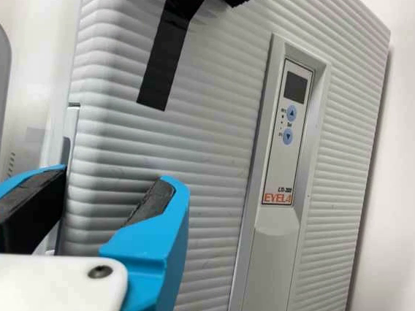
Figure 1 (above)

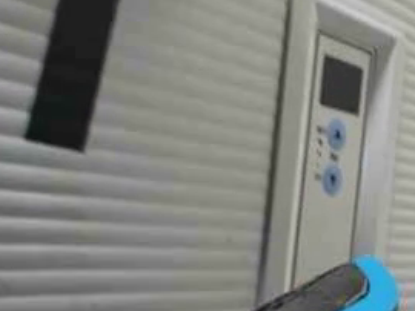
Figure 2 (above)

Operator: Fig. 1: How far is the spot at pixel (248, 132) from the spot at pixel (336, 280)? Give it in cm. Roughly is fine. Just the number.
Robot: 13
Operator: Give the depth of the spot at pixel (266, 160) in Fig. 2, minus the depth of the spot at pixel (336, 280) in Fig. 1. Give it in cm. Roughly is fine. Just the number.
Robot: -4
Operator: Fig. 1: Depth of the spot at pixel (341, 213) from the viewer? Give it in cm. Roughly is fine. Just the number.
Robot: 22
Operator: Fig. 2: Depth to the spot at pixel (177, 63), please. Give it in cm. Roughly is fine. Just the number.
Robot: 17
